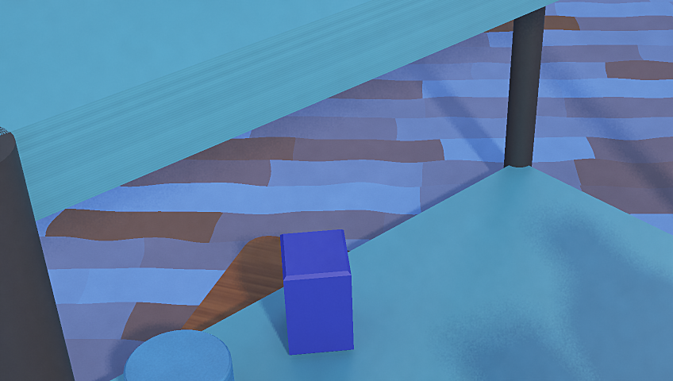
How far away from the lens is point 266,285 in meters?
0.49

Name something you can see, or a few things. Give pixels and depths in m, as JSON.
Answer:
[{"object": "block", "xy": [317, 291], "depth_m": 0.402}]

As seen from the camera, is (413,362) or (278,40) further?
(413,362)

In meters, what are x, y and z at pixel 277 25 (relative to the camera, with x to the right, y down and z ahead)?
(-0.010, -0.029, 0.169)

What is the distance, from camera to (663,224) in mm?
522

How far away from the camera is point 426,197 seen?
0.55m

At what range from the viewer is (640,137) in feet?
1.97

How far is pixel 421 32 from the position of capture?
0.624 ft

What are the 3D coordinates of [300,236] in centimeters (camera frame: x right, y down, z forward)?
(-1.6, 2.0, 42.1)

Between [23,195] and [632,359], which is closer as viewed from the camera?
[23,195]

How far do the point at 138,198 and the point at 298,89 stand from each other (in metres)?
0.40

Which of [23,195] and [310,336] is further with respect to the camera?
[310,336]

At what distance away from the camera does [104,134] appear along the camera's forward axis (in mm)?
151

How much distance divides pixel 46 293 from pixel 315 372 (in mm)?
272

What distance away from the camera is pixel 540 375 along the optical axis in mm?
405

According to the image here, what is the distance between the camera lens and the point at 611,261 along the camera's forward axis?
18.47 inches

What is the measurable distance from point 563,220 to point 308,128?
19.2cm

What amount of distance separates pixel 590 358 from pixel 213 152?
281 mm
